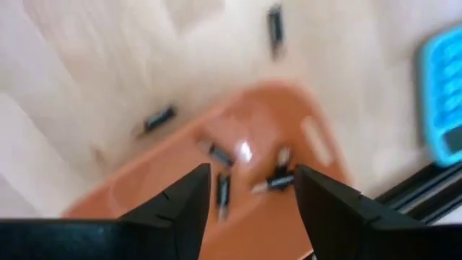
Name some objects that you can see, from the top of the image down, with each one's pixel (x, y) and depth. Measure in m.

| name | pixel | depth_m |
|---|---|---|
| small black cylinder | [274, 15] | 0.207 |
| small black cylinder | [154, 121] | 0.206 |
| orange plastic tray | [252, 125] | 0.232 |
| small black cylinder | [214, 150] | 0.227 |
| small black cylinder | [281, 183] | 0.237 |
| small black cylinder | [223, 189] | 0.231 |

